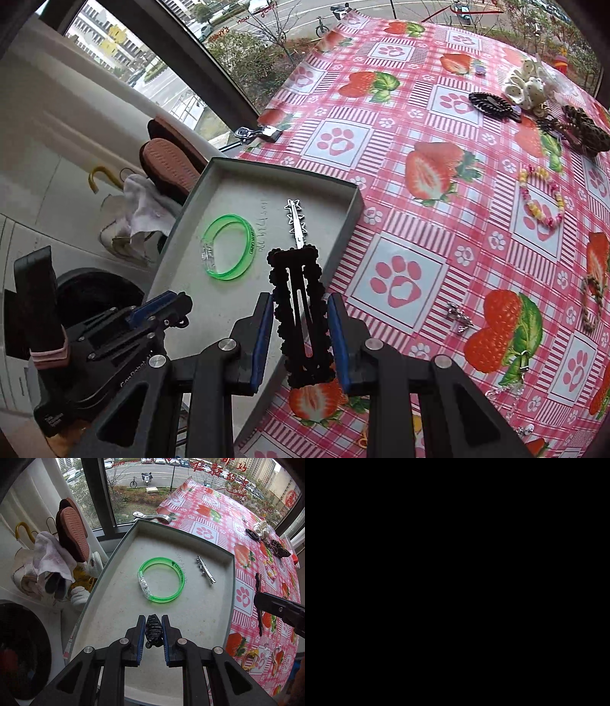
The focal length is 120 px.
Question: Which object has the greater depth, the grey tray at (190,622) or point (53,566)?
Answer: point (53,566)

Question: Between the grey tray at (190,622) and point (53,566), what's the distance (cm)?
Answer: 39.6

Question: Can you tell how far point (121,546) is from the camera (cm)?
Answer: 18.7

